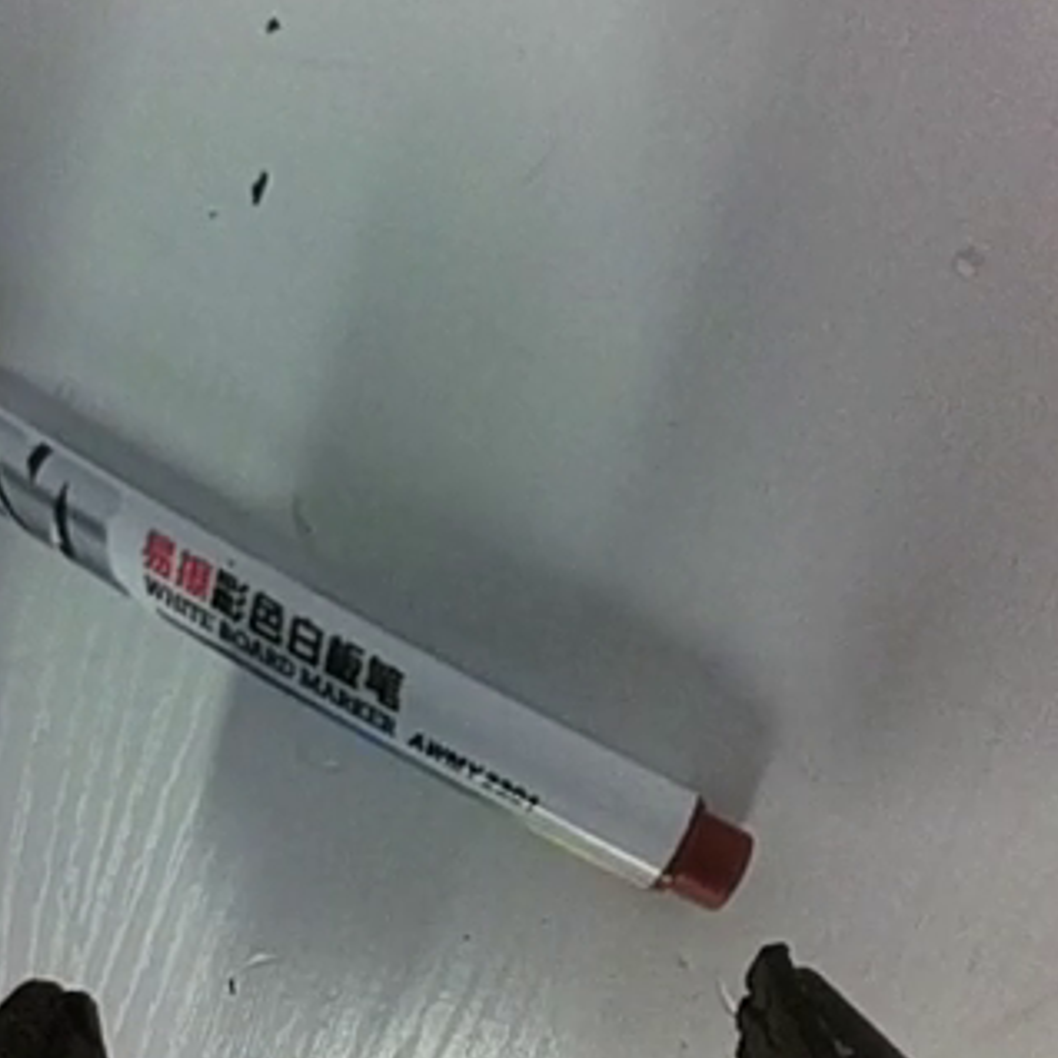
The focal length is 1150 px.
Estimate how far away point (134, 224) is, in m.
0.12
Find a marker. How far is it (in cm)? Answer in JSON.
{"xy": [351, 670], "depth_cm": 11.3}
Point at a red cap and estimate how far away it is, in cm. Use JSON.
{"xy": [706, 870], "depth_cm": 10.7}
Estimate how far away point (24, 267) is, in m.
0.13
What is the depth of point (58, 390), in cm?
12.7
